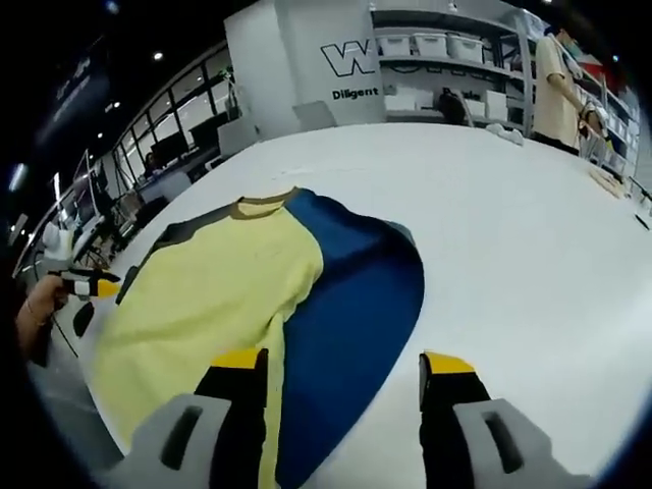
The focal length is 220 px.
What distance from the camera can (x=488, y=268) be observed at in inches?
6.85

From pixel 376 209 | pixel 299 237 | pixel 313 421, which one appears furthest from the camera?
pixel 376 209

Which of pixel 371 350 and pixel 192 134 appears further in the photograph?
pixel 192 134

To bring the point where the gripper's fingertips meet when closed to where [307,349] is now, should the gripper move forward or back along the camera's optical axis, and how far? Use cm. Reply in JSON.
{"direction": "forward", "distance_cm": 2.1}

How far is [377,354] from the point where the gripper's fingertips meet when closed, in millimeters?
24

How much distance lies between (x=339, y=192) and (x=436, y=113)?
1850 millimetres

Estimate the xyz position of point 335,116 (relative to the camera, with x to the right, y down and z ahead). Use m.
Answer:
(-0.043, -1.660, 2.180)

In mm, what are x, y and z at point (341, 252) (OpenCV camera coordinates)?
(3, -3, 212)

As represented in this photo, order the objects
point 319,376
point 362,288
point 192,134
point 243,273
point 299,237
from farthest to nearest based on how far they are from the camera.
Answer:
point 192,134
point 299,237
point 243,273
point 362,288
point 319,376

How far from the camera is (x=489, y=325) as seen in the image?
0.134 m

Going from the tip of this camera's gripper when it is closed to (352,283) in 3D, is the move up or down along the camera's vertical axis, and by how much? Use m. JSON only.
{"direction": "up", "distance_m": 0.031}

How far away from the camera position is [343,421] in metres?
0.107

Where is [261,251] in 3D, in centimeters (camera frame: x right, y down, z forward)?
(-9.3, -0.5, 24.5)

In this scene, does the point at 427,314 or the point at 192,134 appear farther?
the point at 192,134

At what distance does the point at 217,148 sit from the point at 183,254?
2251mm

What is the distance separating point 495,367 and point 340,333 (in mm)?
123

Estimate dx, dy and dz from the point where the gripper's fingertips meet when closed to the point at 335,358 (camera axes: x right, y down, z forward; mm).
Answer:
(-14, 18, 14)

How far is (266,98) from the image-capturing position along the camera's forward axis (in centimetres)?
185.2

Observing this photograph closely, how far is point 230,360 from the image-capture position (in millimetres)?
81

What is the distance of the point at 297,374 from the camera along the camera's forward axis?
0.134 metres

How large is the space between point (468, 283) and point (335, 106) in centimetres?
263.2

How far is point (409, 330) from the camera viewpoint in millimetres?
147

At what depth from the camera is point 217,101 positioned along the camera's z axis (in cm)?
241.5

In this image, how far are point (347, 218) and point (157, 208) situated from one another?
2.604 m

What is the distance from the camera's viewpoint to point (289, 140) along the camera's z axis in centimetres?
81.7

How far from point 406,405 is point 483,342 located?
0.074 m

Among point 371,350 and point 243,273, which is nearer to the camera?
point 371,350
